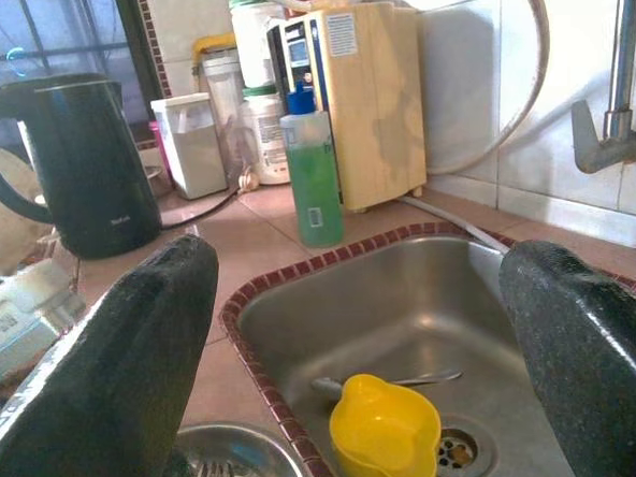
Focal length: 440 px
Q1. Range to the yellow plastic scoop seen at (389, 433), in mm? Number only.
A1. 439

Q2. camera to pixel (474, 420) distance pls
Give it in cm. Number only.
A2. 47.9

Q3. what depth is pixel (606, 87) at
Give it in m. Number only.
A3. 0.429

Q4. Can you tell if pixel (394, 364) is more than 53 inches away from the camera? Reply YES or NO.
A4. NO

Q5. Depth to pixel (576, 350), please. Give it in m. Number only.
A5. 0.070

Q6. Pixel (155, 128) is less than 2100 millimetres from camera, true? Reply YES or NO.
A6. YES

